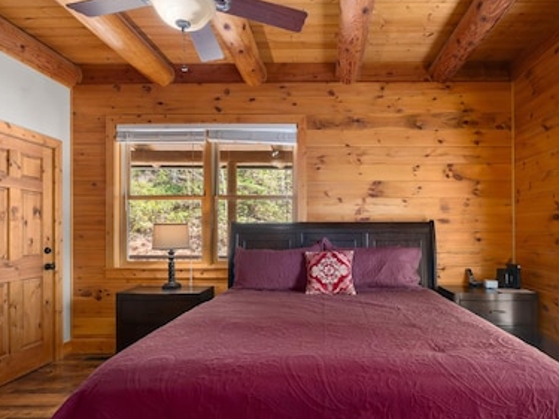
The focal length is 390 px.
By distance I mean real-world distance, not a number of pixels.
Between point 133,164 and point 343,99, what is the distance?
7.04ft

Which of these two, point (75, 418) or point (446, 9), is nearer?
point (75, 418)

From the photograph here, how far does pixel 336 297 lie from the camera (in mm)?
2501

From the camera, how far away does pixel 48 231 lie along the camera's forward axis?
3.77 meters

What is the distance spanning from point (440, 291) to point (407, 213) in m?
0.78

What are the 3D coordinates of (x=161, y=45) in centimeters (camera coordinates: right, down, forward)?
(-94, -136, 352)

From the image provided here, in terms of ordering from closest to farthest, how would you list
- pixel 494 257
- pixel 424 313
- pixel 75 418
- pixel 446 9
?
pixel 75 418, pixel 424 313, pixel 446 9, pixel 494 257

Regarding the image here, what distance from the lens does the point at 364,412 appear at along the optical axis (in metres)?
1.12

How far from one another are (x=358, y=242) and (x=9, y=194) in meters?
2.86

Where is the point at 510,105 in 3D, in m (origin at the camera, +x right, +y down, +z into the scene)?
(2.19, -0.97, 3.46)

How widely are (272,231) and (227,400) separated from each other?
2356 millimetres

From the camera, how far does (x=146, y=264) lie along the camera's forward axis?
3844 millimetres

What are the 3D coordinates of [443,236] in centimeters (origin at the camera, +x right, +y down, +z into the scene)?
(157, 26, 347)

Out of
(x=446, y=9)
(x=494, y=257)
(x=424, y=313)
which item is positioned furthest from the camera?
(x=494, y=257)

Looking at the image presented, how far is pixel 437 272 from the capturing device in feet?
10.9

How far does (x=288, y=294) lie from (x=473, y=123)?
2402 millimetres

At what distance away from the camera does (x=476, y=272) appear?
134 inches

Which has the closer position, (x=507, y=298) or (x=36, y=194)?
(x=507, y=298)

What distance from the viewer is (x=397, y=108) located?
11.8ft

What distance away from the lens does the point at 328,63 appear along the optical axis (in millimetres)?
3677

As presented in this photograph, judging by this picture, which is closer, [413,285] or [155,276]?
[413,285]

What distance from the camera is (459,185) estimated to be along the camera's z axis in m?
3.48

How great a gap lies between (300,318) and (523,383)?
41.1 inches
